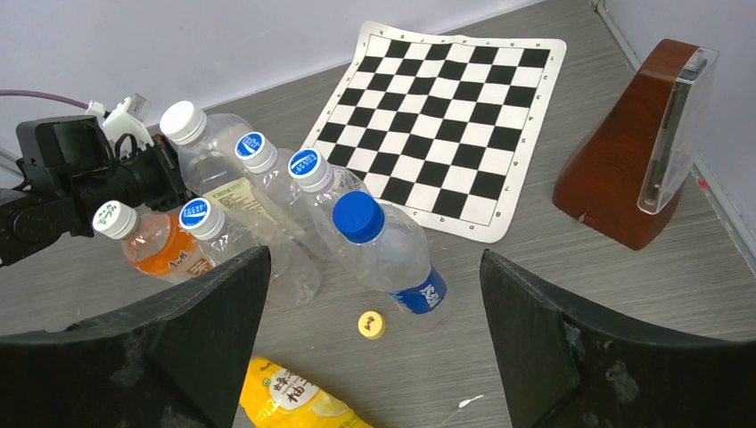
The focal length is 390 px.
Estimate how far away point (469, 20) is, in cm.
64.2
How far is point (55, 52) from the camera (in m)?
0.637
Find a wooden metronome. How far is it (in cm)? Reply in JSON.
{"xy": [618, 189], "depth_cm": 35.8}
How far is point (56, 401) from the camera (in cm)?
5.7
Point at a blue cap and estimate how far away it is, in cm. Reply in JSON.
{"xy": [357, 211], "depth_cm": 24.2}
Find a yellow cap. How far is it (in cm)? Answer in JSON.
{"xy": [371, 325], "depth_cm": 43.5}
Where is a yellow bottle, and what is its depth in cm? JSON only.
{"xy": [284, 403], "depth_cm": 38.0}
